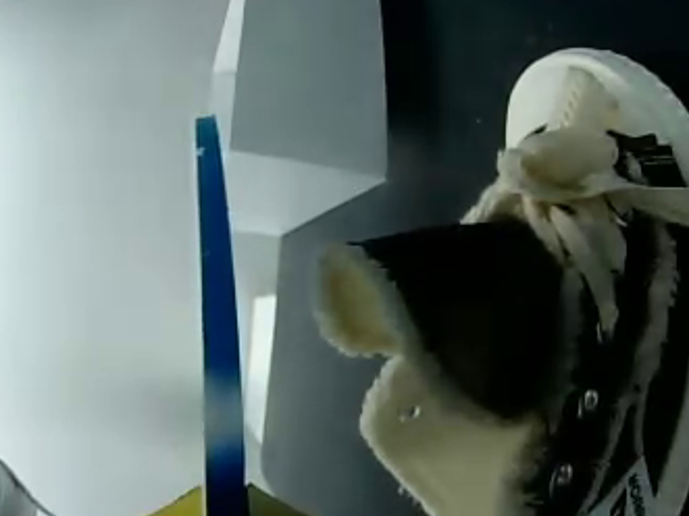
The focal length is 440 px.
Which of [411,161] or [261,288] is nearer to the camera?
[411,161]

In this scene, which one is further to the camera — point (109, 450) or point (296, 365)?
point (109, 450)

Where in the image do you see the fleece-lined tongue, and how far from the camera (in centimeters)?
(477, 319), 9.7 centimeters

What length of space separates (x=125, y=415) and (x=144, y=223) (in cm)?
68.6

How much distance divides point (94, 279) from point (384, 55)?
1.307 metres

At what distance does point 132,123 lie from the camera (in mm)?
1425

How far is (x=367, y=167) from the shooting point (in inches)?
15.25

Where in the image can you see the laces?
(560,161)

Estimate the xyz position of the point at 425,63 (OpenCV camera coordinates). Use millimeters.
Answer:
(75, -162, 340)

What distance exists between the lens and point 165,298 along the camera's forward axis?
1.425m

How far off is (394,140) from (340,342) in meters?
0.289

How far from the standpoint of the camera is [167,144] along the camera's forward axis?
1.472 meters

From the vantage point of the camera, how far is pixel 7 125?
124.1 cm

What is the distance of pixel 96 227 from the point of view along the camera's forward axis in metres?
1.349

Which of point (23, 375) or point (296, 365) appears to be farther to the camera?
point (23, 375)

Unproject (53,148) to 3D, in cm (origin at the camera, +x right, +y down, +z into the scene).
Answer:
(-100.8, -44.5, 130.7)

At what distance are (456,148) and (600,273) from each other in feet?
0.698

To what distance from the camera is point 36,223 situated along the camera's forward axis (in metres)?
1.261

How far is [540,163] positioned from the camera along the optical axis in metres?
0.112
